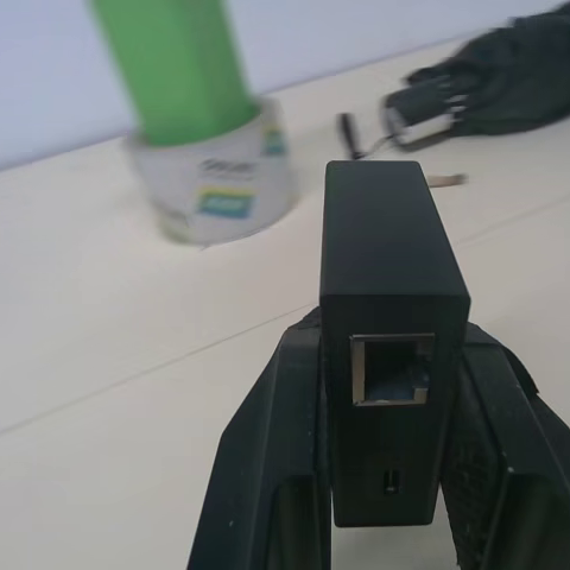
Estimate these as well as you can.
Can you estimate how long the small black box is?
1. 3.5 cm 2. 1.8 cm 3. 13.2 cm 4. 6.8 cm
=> 4
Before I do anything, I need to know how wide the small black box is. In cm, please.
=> 1.9 cm
